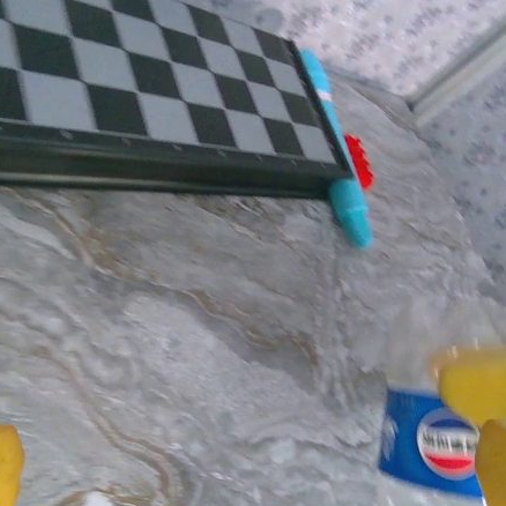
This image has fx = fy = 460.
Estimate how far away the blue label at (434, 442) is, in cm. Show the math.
True size ~ 3.7 cm
Edges: (427, 487), (441, 402)
Size in the image = sqrt((441 - 427)**2 + (487 - 402)**2) = 86 px
Distance = focal length * true size / size in the image = 460 * 3.7 / 86 = 19.8 cm
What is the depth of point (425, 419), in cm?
20.1
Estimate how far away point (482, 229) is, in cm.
71.7
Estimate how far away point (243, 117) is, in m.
0.385
